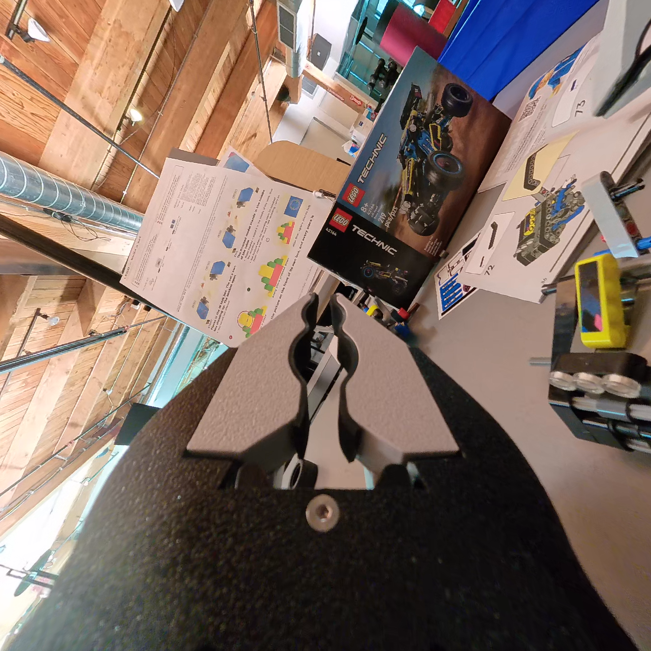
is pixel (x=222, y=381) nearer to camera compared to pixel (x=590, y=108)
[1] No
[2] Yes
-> 2
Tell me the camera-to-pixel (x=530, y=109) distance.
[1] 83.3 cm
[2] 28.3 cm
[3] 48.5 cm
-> 2
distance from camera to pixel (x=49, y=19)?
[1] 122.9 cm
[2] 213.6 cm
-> 2
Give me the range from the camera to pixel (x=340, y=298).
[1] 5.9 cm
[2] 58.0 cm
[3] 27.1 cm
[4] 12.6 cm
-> 4
